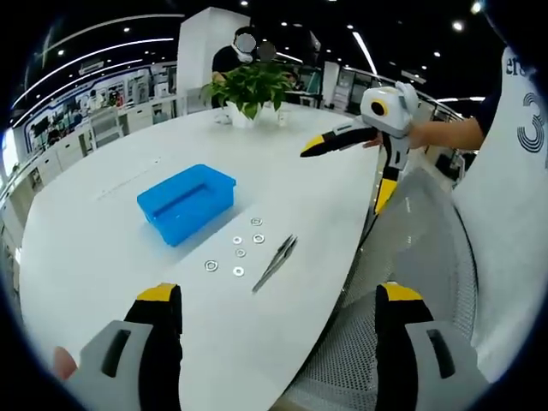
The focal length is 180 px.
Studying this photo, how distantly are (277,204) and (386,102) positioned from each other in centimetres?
27.5

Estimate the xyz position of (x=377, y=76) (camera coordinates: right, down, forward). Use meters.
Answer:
(3.362, -4.342, 4.206)

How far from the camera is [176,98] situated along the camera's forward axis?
2.23m

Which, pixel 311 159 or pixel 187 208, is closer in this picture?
pixel 187 208

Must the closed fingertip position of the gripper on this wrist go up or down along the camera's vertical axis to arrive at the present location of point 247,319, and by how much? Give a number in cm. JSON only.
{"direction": "down", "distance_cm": 8.2}

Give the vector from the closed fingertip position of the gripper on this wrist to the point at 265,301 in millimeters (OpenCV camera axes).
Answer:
(-18, 66, 96)

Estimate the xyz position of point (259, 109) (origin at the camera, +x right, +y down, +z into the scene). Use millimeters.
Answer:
(-73, -410, 687)

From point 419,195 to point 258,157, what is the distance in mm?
441

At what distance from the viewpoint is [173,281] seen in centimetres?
21.0

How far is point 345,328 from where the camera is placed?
19.0 cm

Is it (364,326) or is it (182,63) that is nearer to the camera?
(364,326)

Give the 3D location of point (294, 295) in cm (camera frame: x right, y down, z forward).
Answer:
(2.4, 12.1, 22.1)

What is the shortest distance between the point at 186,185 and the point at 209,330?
29.1cm

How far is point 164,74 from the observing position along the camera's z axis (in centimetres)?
248.4

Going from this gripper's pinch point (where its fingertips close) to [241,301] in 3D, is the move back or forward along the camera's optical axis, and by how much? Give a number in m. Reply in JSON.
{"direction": "forward", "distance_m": 0.091}

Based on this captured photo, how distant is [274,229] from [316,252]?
8.3 cm

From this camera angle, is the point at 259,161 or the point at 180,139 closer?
the point at 259,161

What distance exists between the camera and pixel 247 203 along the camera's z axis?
1.190ft

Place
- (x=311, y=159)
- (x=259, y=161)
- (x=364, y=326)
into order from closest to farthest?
(x=364, y=326), (x=259, y=161), (x=311, y=159)

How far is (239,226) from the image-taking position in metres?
0.31

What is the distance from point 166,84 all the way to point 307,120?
3.27 meters

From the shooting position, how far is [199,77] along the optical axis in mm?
2256

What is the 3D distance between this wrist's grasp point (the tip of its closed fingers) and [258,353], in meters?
0.12

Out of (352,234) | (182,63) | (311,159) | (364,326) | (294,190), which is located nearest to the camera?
(364,326)

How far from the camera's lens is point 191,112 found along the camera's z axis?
225.0cm

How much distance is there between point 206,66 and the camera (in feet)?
7.13

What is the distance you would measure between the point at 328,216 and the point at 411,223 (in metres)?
0.17
